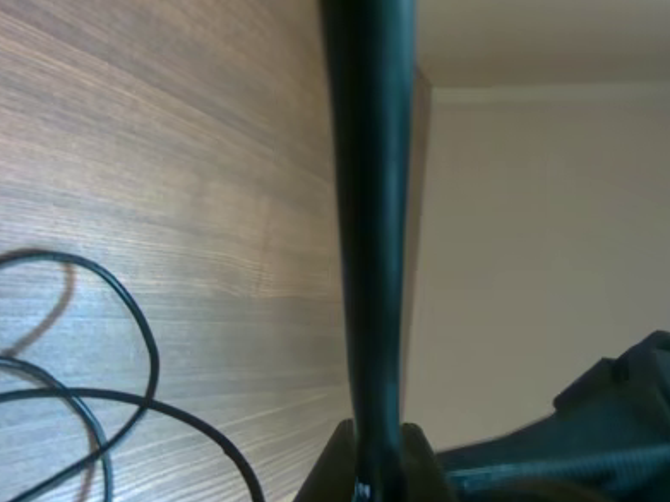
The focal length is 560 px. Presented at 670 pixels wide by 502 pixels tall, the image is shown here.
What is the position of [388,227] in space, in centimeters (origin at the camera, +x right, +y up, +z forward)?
(0.6, 0.3, 6.1)

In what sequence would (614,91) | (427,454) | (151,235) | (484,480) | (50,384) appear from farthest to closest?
(614,91)
(151,235)
(50,384)
(484,480)
(427,454)

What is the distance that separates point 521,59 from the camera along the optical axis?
0.83 metres

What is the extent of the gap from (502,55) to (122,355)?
2.265ft

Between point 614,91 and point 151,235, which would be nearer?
point 151,235

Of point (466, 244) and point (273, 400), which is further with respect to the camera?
point (466, 244)

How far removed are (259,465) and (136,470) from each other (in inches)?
6.81

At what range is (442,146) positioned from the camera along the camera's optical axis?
969mm

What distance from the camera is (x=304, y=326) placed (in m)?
0.64

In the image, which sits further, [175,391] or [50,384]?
[175,391]

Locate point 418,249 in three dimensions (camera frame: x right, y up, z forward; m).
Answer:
(0.149, 0.003, 0.970)

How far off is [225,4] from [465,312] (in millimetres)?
628

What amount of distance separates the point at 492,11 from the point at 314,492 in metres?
0.76

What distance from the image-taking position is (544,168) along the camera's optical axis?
891 millimetres

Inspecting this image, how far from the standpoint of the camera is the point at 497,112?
0.93 metres

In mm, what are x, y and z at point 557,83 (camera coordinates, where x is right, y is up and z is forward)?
(369, 278, 888)

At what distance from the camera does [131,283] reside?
0.41 metres

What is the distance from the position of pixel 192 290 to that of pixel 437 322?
1.855 ft

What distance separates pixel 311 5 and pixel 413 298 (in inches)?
20.82

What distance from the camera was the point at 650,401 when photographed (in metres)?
0.13

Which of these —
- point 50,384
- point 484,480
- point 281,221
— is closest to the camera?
point 484,480

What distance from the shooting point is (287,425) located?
619 mm

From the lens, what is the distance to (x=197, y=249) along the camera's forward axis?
1.553ft
